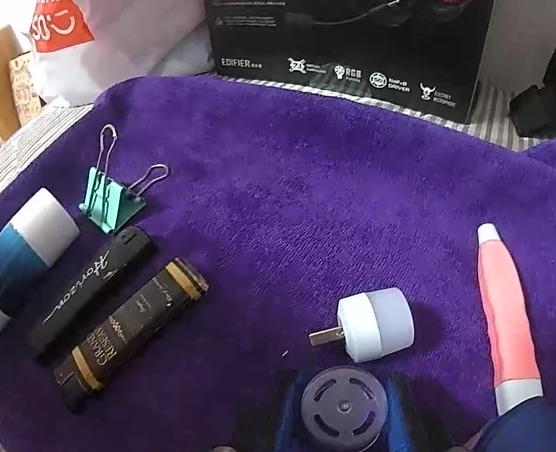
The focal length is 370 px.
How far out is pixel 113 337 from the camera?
135mm

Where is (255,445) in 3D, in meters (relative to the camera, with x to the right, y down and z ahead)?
(-0.007, 0.052, 0.078)

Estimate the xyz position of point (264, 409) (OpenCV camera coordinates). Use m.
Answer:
(-0.005, 0.051, 0.095)

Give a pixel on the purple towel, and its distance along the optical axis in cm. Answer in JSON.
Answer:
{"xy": [333, 194], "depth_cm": 18.3}

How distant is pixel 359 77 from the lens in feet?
0.813

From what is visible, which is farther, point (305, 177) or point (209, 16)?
point (209, 16)

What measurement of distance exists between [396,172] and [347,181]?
0.025 metres

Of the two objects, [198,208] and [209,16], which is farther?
[209,16]

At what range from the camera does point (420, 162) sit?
0.168 meters

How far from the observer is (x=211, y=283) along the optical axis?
157mm

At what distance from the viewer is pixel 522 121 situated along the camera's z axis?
22.1cm

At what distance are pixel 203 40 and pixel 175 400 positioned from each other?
0.287 metres

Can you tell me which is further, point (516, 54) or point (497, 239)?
point (516, 54)

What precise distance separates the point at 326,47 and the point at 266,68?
0.189ft

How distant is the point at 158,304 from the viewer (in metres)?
0.143

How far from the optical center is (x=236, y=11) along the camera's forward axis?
25.3cm

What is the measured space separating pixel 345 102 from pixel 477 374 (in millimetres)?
142

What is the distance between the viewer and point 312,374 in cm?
12.5
